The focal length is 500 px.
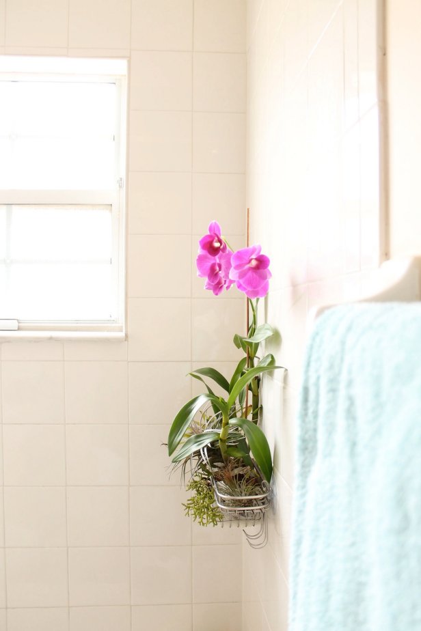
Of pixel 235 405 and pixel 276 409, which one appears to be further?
pixel 235 405

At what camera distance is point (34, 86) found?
187 centimetres

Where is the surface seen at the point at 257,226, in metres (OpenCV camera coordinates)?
(0.14, -0.26, 1.45)

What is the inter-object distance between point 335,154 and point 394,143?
0.66 ft

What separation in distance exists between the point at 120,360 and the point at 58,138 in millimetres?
878

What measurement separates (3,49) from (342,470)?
1.83 m

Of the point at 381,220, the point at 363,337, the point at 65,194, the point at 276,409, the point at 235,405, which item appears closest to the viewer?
the point at 363,337

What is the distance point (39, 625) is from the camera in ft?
5.49

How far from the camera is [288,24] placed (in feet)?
3.41

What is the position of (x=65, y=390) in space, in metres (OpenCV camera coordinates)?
(-0.49, 0.25, 1.68)

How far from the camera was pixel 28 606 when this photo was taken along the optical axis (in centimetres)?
167

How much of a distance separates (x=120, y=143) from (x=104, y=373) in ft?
2.79

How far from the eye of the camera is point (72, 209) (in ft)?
6.08

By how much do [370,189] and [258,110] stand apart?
3.14ft

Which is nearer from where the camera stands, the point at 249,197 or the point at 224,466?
the point at 224,466

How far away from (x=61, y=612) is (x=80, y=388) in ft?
2.46

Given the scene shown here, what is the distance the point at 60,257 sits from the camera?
6.10 feet

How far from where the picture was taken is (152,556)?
1.68 meters

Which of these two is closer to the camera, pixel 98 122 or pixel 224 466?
pixel 224 466

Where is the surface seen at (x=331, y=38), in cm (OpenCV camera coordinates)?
(18, -42, 75)

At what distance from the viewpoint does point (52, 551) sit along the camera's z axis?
5.49ft

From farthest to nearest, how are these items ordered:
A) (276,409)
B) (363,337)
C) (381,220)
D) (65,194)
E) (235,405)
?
1. (65,194)
2. (235,405)
3. (276,409)
4. (381,220)
5. (363,337)

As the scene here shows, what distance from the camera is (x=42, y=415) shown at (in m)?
1.68
